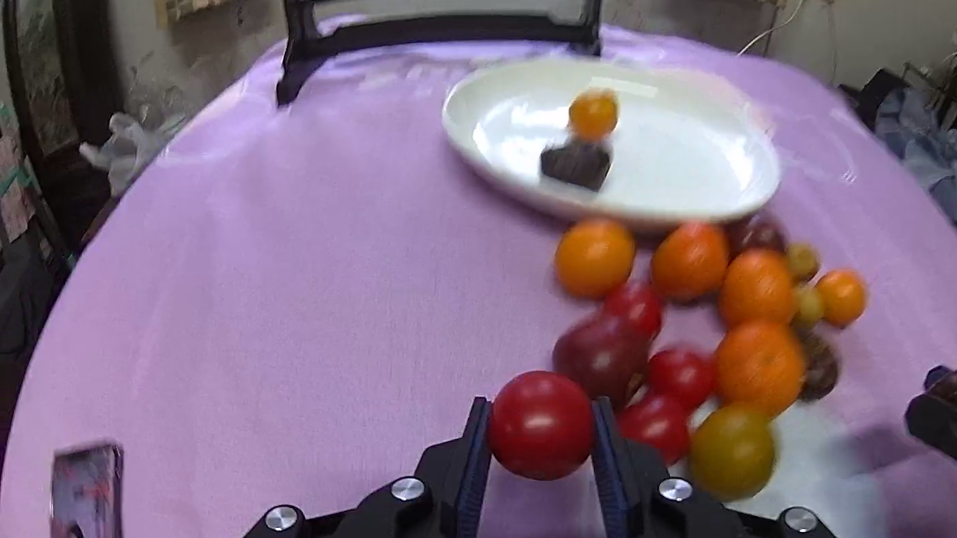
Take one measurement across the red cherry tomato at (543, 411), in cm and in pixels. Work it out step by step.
Physical size ≈ 2.9 cm
Endpoints: (532, 478), (551, 372)
Size in pixels = √((551 - 532)² + (478 - 372)²) = 108 px
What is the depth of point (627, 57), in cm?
45.1
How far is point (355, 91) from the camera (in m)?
0.354
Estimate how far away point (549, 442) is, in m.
0.101
